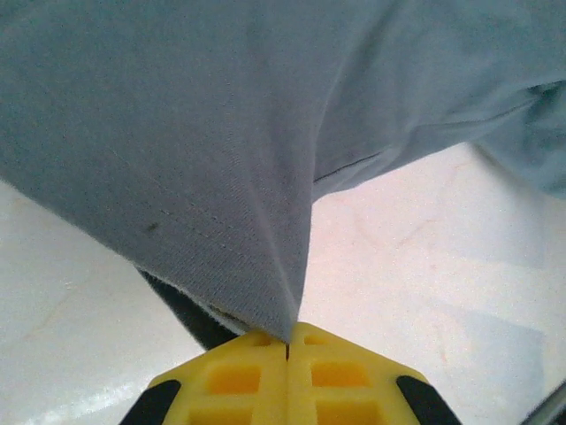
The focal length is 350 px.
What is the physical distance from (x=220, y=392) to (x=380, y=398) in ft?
0.103

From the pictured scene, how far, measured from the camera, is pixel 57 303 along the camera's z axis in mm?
127

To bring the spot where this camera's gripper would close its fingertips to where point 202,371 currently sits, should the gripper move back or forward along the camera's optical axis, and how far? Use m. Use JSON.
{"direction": "back", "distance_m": 0.027}

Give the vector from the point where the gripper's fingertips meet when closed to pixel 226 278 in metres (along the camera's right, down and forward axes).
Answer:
(-0.018, -0.016, 0.008)

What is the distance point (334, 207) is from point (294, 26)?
0.308 feet

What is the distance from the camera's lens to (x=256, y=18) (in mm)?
153

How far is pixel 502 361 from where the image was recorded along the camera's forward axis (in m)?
0.318

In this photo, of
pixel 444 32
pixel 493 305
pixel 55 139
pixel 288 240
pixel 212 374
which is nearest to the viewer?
pixel 212 374

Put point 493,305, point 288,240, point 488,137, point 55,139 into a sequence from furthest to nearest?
point 493,305
point 488,137
point 288,240
point 55,139

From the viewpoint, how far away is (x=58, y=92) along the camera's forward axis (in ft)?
0.387

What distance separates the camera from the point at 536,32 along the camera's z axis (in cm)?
23.4

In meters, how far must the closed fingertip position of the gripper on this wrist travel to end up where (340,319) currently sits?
0.118

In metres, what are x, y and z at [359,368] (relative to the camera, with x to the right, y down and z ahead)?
(0.015, 0.032, 0.070)

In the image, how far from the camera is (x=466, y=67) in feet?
0.721

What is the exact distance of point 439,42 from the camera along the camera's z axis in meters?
0.206

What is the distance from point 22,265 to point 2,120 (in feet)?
0.160

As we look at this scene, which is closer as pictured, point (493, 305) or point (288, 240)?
point (288, 240)

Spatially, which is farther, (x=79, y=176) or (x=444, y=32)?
(x=444, y=32)

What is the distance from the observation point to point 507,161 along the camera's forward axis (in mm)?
268

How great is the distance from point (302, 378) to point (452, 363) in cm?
26.0

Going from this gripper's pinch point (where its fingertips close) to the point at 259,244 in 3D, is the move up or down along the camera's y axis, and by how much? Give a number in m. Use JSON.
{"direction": "up", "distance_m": 0.024}

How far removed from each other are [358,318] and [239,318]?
13.8 centimetres

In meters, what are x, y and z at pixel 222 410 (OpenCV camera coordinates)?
(-0.011, 0.034, 0.060)

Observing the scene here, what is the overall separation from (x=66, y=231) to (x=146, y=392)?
3.55 inches

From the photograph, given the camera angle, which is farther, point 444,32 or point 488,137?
point 488,137

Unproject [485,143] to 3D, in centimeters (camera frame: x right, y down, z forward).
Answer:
(15.0, -5.1, 25.8)

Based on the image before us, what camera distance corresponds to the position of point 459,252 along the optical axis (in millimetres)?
267
